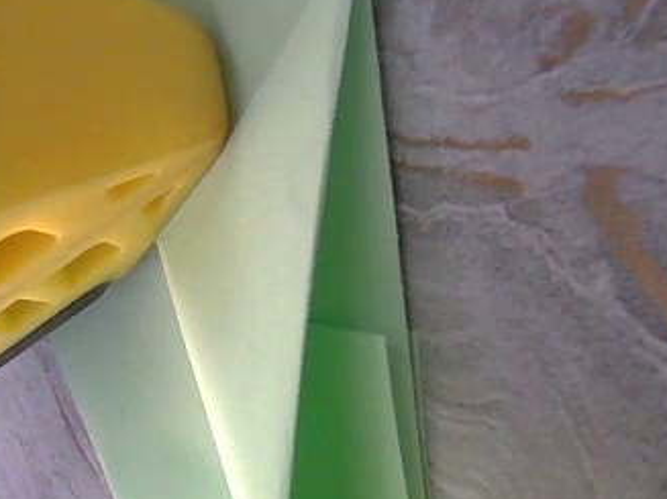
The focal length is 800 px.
For this image, determine the depth of the point at <13, 188>. [centimetres] Number only.
7.5
Roughly how far is the point at <176, 337> from the point at <631, 424> in the actual scene, in centimetres? Number only.
7.2
The point at <176, 337> and the point at <343, 155>: which is further from the camera?
point at <176, 337>
